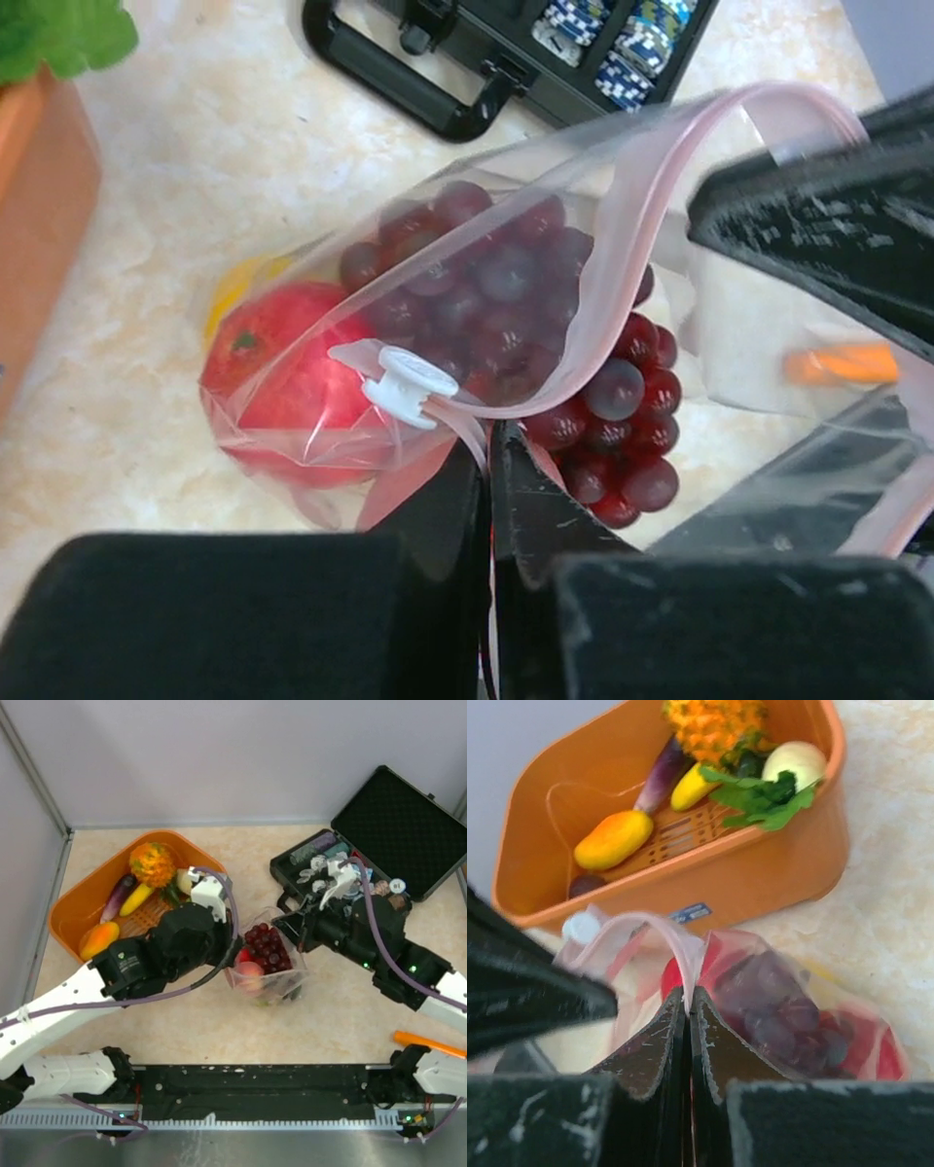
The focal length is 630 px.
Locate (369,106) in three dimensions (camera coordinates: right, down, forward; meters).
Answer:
(-0.065, -0.162, 0.420)

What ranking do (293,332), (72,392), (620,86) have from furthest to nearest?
(620,86) → (72,392) → (293,332)

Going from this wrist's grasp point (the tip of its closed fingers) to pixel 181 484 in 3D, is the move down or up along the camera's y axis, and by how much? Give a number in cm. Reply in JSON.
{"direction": "down", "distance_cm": 5.6}

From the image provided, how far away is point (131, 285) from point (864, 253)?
1.188 feet

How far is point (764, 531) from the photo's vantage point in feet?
1.511

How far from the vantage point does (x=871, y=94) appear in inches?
22.60

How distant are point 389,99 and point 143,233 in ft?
0.568

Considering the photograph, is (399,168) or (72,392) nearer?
(72,392)

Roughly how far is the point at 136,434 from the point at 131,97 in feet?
0.647

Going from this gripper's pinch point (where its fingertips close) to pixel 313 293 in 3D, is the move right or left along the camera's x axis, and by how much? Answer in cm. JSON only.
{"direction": "left", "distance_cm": 5.6}

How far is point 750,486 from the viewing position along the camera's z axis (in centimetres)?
47.2

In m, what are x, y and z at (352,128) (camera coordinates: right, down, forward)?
(-0.075, -0.146, 0.415)

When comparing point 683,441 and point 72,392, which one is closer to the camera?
point 72,392

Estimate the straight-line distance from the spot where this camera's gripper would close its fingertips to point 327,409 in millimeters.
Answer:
65

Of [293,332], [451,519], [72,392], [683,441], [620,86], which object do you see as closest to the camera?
[451,519]

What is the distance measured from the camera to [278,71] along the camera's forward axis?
1.330 ft

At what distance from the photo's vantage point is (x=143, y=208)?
0.371 meters

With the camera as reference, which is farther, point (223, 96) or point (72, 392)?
point (223, 96)

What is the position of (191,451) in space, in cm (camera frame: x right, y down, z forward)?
(-15.5, 5.7, 36.2)

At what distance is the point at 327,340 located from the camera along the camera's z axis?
0.191 meters

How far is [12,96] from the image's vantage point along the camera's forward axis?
0.676ft

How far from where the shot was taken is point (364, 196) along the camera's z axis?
1.349 ft

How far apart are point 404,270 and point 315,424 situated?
0.182 feet

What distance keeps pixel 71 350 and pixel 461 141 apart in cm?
26.6

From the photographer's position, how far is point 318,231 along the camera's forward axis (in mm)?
400

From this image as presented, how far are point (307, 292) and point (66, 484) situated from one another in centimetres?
22.5

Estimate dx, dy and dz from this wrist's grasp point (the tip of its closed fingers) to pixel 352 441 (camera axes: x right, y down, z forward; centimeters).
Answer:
(-4.0, 0.8, 4.2)
